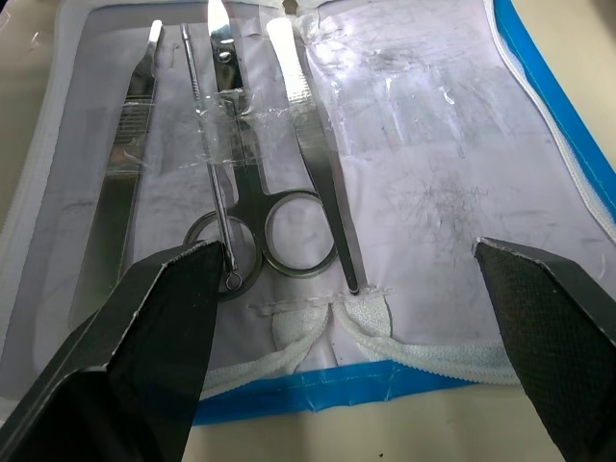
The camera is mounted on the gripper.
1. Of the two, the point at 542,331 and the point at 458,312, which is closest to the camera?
the point at 542,331
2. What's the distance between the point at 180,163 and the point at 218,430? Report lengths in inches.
3.0in
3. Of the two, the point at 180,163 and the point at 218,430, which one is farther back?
the point at 180,163
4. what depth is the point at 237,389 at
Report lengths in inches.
3.5in
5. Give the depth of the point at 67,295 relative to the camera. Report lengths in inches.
3.8in
